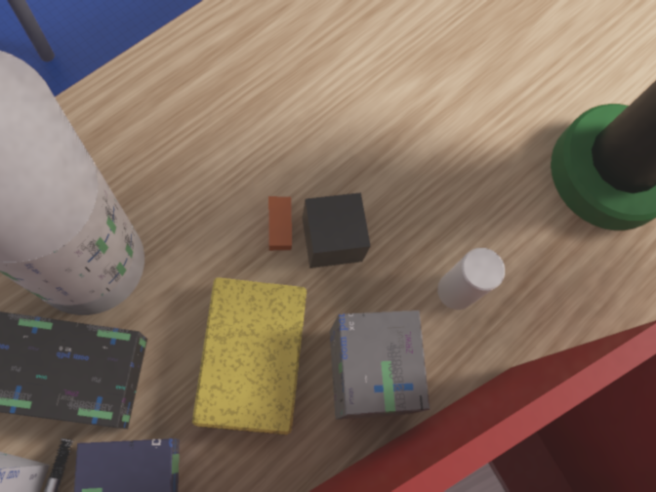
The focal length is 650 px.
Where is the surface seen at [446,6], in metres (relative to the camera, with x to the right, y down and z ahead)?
(0.116, -0.235, 0.634)

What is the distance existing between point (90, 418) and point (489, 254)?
1.017ft

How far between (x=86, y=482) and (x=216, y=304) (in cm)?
15.0

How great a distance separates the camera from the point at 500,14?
2.091ft

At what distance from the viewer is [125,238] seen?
46.2 cm

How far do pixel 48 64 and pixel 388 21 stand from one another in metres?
0.949

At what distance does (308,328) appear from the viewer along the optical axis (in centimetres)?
52.9

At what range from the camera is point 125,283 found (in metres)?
0.498

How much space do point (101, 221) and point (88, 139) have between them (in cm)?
18.9

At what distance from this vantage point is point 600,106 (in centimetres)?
57.7

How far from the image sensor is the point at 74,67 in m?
1.327

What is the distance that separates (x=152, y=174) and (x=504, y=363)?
335mm

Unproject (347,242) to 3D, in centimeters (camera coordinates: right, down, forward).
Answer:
(1.5, -0.3, 50.6)

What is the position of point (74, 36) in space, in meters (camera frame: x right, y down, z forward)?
(-0.521, -0.431, 1.348)

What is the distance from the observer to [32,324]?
47.4 cm

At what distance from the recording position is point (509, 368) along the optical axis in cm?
53.3

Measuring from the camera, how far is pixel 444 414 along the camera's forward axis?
1.553 ft
